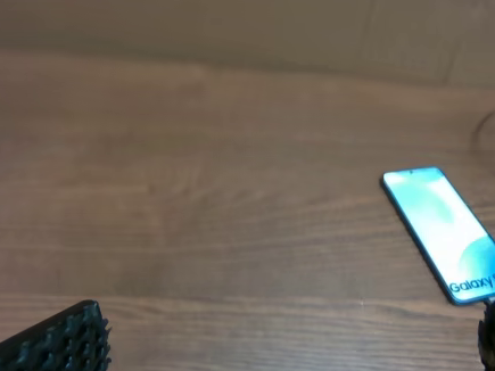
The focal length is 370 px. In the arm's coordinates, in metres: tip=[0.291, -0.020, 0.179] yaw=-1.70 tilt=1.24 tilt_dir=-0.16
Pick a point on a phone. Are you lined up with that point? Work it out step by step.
Phone: pixel (471, 266)
Where the gripper would land if lowered straight down: below the image
Error right in the image ~ 0.190 m
Error up in the image ~ 0.147 m
Image right, in the arm's axes = (cos(yaw), sin(yaw)) = (cos(-1.70), sin(-1.70)) = (-0.129, -0.992)
Image up, in the arm's axes = (-sin(yaw), cos(yaw)) = (0.992, -0.129)
Move = error right * image right + error up * image up = 0.190 * (-0.129, -0.992) + 0.147 * (0.992, -0.129) = (0.121, -0.207) m
New position = tip + move = (0.291, -0.020) + (0.121, -0.207) = (0.412, -0.227) m
Distance to move = sqrt(0.121**2 + (-0.207)**2) = 0.240 m
Lined up (within 0.02 m)? 0.240 >= 0.02, so no
